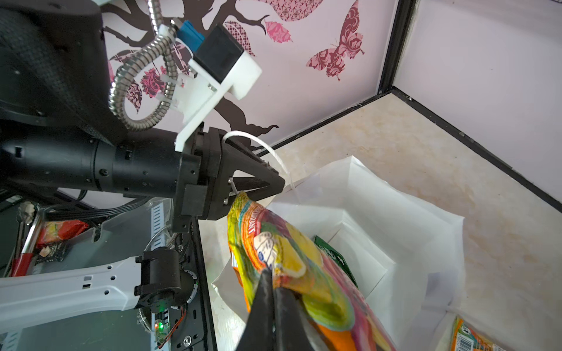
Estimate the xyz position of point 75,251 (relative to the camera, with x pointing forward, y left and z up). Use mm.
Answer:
(568, 569, -232)

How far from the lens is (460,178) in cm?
45.1

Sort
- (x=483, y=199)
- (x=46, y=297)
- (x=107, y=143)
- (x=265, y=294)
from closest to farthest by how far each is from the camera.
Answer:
(x=265, y=294), (x=107, y=143), (x=46, y=297), (x=483, y=199)

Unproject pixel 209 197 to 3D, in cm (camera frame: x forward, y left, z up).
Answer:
(17.0, 5.5, -2.5)

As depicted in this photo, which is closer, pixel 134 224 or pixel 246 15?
pixel 246 15

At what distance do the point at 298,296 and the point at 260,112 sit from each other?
0.554m

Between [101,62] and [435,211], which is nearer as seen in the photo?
[101,62]

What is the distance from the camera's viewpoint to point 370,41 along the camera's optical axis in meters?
0.567

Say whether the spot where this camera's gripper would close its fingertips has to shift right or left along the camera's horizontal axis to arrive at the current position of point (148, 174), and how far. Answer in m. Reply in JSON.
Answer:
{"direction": "left", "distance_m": 0.097}

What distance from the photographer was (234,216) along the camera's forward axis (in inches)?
5.27

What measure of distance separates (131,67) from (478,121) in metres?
0.698

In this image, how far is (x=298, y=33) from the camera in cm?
48.0

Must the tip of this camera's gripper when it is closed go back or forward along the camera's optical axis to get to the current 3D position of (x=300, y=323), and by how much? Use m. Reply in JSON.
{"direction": "back", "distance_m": 0.031}

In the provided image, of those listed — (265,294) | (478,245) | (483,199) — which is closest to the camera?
(265,294)

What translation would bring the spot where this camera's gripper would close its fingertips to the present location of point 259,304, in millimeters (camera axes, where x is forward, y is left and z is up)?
(-24, 4, 4)

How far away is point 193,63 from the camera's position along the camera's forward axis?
13.6cm

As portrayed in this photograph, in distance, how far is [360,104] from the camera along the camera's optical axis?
70.9 cm

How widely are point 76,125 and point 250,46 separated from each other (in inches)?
16.32

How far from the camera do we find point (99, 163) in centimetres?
14.3

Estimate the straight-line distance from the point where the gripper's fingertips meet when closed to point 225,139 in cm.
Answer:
13.2

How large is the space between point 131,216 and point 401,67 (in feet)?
3.092

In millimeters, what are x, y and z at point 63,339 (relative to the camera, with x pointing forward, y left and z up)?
(443, 469, -366)

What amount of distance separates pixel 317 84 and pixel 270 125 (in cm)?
18.6

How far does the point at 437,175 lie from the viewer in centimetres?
46.6

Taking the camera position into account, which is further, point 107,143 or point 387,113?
point 387,113

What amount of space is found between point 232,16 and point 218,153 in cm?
38.2

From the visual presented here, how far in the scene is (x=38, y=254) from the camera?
0.569 metres
